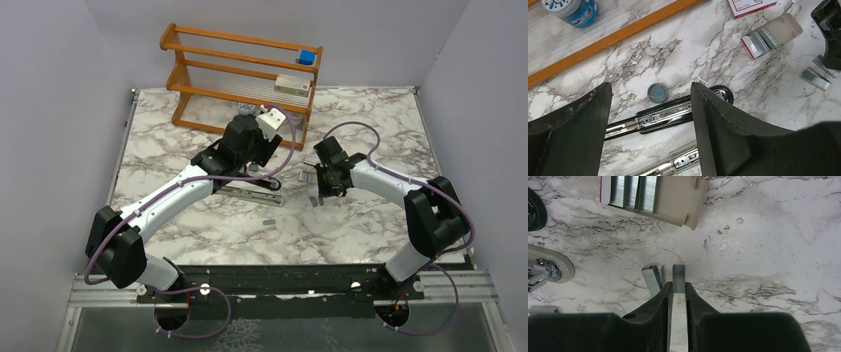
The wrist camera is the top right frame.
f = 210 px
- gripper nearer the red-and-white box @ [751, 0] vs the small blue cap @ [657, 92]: the small blue cap
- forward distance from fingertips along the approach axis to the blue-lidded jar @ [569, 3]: 0.199 m
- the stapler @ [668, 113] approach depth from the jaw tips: 0.063 m
